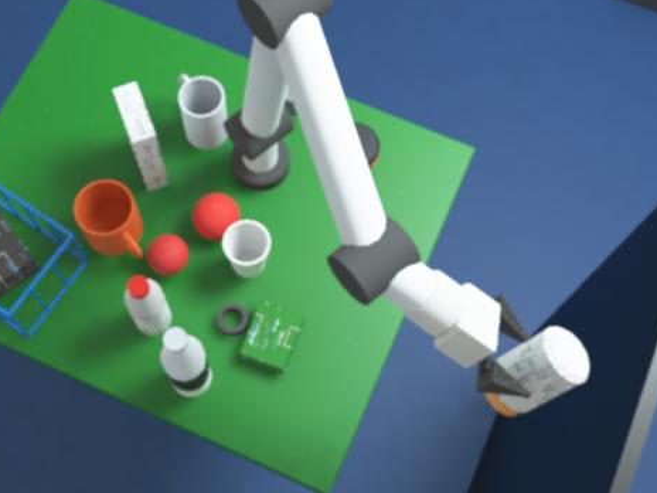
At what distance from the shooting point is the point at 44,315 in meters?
1.427

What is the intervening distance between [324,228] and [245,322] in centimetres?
20.3

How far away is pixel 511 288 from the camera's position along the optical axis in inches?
94.90

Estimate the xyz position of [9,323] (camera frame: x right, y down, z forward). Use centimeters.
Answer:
(-49.0, 11.9, 142.1)

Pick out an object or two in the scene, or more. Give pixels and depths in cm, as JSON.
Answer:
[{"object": "jar", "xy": [543, 370], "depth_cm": 109.9}, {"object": "mug", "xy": [108, 216], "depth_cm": 149.2}, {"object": "bottle", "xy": [186, 363], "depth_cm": 125.0}]

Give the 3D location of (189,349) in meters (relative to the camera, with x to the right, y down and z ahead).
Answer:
(-0.184, 0.135, 1.230)

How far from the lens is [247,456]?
4.518 feet

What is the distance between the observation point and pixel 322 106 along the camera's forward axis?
1.022 meters

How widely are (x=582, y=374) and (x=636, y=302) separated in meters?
0.325

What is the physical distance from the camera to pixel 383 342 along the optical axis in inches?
56.91

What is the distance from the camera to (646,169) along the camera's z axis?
8.342ft

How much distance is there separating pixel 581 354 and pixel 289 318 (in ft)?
1.523

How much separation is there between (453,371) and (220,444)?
1.057 meters

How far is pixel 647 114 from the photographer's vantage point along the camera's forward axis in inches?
102.38

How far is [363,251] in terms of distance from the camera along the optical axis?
104.1 centimetres
